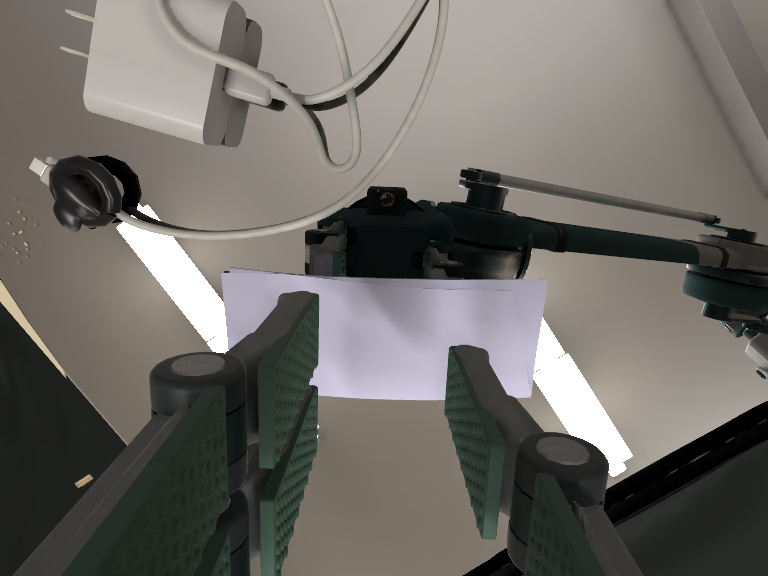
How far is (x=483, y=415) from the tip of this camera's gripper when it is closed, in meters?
0.042

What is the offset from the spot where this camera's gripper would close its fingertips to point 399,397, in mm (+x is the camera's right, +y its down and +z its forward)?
(7, 11, 67)

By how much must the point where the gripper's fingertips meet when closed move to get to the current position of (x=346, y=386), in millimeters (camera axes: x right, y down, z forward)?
(-16, 6, 66)

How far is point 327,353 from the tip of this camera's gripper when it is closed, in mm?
69

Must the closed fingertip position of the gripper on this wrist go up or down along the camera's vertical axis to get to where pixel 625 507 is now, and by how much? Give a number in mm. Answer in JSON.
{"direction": "down", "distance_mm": 65}

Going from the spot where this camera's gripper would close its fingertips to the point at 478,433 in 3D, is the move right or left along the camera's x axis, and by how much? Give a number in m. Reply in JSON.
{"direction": "right", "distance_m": 0.024}

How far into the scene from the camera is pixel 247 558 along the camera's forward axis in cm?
12.8

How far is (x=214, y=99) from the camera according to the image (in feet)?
0.634

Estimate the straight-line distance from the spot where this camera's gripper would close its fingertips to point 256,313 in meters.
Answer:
0.084

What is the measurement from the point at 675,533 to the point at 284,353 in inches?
8.35

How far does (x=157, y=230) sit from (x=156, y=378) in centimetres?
12.4

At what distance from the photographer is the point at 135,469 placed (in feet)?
0.265

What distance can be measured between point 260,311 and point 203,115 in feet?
0.270

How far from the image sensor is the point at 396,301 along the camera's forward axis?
0.230 m

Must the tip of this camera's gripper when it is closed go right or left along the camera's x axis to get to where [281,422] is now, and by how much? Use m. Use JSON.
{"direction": "left", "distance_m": 0.024}

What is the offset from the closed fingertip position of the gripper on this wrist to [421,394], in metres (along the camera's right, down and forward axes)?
(0.017, 0.009, 0.067)

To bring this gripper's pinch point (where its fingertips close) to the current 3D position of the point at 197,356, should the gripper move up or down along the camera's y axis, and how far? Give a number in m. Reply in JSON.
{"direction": "up", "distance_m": 0.022}

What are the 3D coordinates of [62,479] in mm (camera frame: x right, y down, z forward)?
(-312, 186, 529)

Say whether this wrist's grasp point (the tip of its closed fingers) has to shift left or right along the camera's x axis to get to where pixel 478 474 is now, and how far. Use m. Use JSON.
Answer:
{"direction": "right", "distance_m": 0.024}

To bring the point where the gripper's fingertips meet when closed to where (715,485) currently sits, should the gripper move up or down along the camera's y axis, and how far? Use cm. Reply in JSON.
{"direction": "down", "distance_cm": 4.9}
